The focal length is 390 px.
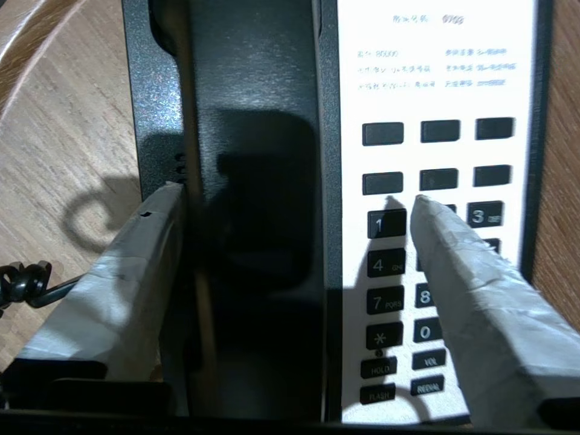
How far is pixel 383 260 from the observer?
0.472 feet

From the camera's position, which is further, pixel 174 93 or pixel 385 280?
pixel 385 280

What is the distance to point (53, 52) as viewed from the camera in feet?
0.491

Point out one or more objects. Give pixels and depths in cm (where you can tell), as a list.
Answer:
- keys (386,263): 14.3 cm
- phone handset (252,200)

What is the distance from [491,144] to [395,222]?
0.049 metres

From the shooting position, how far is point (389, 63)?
14.0cm

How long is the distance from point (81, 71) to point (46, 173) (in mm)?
44

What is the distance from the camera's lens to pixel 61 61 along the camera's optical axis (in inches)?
5.94

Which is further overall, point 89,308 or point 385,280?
point 385,280

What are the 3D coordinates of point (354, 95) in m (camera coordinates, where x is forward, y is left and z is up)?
(0.139, -0.022, 0.043)

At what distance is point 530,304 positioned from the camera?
0.227 feet

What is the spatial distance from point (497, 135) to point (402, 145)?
1.57 inches

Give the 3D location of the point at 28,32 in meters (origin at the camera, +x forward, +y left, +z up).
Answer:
(0.146, 0.102, 0.072)

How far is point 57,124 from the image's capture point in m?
0.153

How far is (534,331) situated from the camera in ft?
0.208

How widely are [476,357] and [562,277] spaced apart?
202 mm

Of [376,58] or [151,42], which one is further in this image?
[376,58]

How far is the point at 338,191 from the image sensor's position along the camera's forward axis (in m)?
0.143
